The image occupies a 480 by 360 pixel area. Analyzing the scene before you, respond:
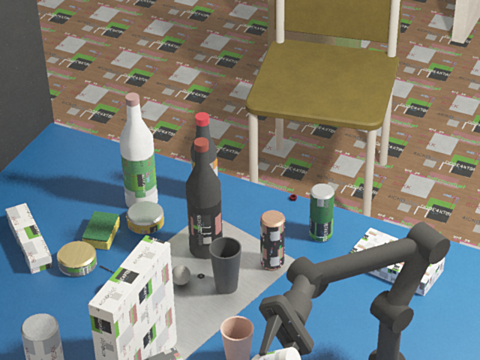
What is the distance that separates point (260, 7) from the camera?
4.998 metres

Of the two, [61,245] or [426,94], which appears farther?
[426,94]

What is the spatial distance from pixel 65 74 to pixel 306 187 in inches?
46.16

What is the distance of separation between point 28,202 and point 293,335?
0.910 metres

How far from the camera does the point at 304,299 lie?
214.6cm

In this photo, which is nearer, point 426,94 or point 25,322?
point 25,322

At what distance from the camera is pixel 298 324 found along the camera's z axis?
2106mm

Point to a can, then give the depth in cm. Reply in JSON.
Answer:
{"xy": [41, 338], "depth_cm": 227.0}

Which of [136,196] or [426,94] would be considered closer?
[136,196]

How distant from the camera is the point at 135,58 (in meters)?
4.705

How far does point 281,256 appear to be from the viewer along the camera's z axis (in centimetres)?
254.3

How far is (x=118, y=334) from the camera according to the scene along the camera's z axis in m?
2.129

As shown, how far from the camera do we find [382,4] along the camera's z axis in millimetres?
3752

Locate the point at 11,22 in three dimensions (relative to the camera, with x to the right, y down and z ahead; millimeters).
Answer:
(-534, -369, 2716)

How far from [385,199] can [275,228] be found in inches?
62.06

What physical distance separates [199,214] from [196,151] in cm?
15.3

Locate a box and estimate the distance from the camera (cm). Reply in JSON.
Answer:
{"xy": [28, 238], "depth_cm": 259.9}

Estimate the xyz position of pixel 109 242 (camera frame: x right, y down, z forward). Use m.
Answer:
(-0.294, 0.141, 2.625)

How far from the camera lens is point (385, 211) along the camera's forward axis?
12.969ft
